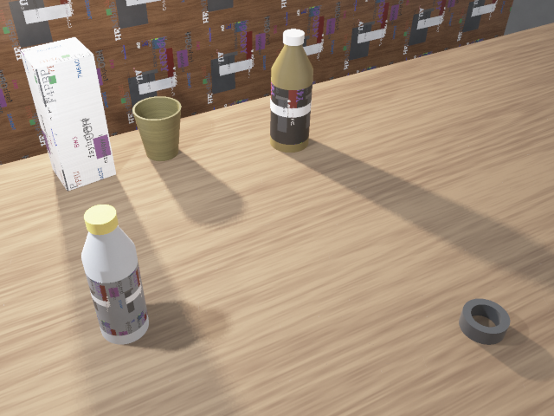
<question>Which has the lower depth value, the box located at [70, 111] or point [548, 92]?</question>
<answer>The box located at [70, 111].</answer>
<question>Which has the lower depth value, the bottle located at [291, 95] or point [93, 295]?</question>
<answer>Point [93, 295].</answer>
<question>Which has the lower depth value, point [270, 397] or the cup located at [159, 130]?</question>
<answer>Point [270, 397].</answer>
